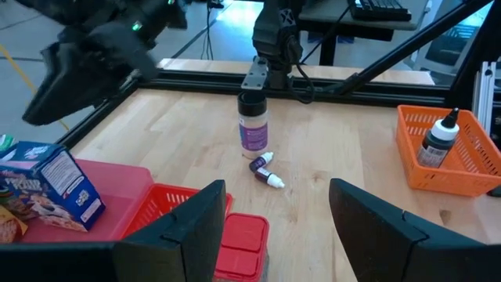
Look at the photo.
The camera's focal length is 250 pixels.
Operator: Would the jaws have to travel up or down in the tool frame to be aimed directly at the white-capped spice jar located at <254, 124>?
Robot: Down
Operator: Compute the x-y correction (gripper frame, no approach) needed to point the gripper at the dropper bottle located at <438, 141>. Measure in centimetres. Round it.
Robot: Right: 24 cm and down: 6 cm
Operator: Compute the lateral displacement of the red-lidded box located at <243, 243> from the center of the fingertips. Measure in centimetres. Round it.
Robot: Left: 2 cm
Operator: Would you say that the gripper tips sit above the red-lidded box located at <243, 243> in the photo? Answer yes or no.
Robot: Yes
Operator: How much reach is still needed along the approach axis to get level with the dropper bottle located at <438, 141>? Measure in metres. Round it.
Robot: 0.22 m
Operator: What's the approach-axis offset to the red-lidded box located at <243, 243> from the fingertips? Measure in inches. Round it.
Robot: 4 in
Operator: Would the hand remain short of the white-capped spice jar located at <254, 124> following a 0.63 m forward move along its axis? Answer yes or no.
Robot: No
